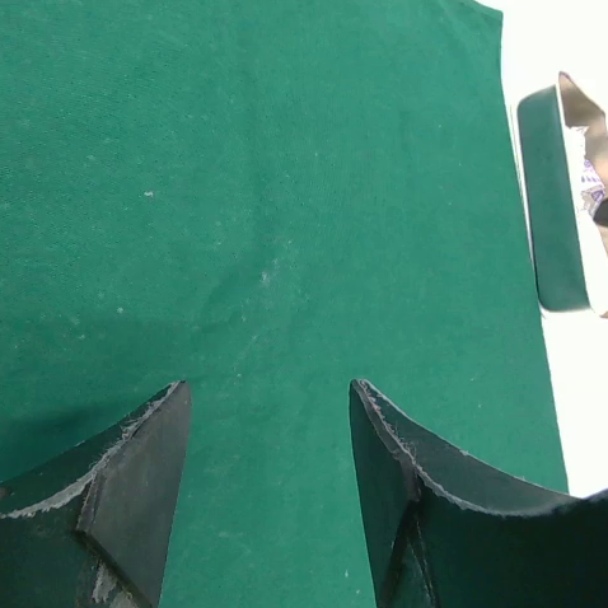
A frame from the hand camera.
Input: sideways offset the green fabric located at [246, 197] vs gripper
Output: About 1.5 centimeters left.
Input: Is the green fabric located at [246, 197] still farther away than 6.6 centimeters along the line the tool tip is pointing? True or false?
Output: true
